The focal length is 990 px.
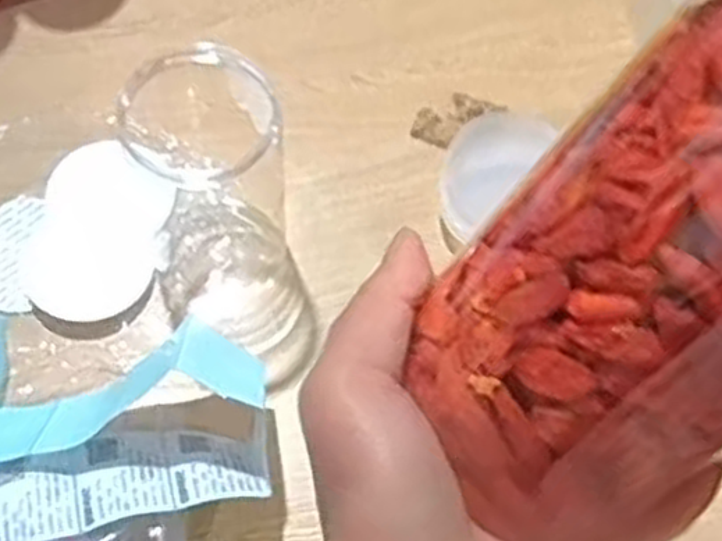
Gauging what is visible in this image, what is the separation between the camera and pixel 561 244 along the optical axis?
0.752 ft

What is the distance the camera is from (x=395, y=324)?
0.26 metres

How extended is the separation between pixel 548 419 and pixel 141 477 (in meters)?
0.34

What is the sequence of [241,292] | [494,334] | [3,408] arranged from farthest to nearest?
[241,292], [3,408], [494,334]

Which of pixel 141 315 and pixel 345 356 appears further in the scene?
pixel 141 315

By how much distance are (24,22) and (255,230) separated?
24.6 cm

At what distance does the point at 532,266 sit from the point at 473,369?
0.03 metres

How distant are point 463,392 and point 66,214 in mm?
448

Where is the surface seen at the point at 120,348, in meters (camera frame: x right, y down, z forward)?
(-0.146, 0.048, 0.593)

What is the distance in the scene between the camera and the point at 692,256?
0.21m

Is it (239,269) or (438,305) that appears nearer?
(438,305)

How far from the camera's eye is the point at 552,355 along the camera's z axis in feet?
0.76

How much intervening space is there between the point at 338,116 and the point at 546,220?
47.2 cm

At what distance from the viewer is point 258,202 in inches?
25.41

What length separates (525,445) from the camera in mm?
241

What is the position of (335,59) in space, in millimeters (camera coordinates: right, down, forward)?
(-19, -148, 719)

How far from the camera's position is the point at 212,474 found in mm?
529

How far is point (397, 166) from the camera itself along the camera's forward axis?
26.47 inches

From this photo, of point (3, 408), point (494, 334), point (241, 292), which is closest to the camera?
point (494, 334)

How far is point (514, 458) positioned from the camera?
9.62 inches

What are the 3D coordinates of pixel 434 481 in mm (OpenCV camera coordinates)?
(18, 51, 238)

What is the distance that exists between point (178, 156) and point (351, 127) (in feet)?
0.40
